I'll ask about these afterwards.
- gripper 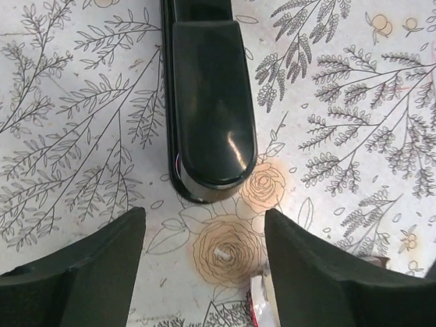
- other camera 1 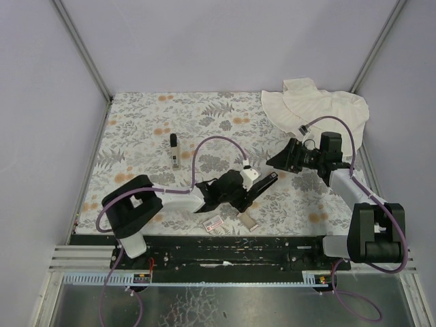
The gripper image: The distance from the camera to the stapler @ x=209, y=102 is 105 millimeters.
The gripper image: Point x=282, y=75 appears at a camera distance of 175 millimeters.
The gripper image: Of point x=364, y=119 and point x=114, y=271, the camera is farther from point x=364, y=119.
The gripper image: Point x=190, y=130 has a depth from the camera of 103 millimeters.
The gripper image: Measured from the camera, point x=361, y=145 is 180 millimeters away.
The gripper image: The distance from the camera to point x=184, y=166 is 103 millimeters.
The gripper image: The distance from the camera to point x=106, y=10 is 164 millimeters.
